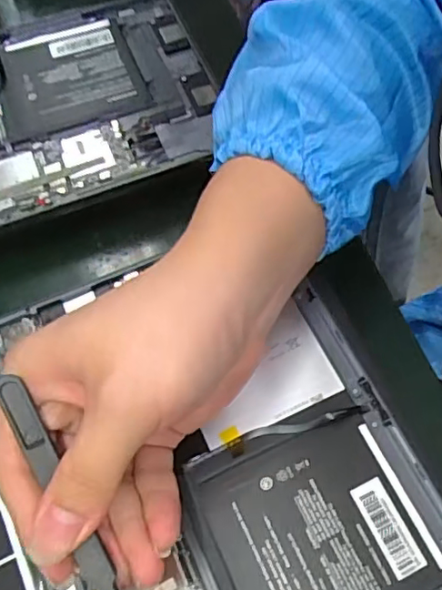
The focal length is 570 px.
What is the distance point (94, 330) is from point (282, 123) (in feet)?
0.383

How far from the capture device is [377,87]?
0.909 feet

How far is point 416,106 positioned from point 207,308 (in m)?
0.166

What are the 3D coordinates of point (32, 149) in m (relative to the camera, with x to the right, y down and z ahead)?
(-0.113, -0.086, 0.411)

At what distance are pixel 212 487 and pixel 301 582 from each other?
2.27 inches

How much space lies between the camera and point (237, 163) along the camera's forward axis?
0.252 metres

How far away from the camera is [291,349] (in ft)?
0.942

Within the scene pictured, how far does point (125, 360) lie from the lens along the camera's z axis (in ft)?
0.655

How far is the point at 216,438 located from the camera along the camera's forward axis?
268mm

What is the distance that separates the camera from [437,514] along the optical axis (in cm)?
22.9

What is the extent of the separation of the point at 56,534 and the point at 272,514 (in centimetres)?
9.1

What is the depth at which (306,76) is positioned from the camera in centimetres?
25.5

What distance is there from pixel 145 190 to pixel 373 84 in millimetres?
168

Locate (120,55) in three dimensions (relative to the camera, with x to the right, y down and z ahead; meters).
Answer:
(-0.063, -0.161, 0.451)

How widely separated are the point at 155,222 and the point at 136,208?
1.5cm

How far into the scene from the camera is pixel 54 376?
21.6cm

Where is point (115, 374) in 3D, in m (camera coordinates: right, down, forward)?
(-0.033, 0.028, 0.198)

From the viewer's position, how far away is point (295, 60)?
10.16 inches
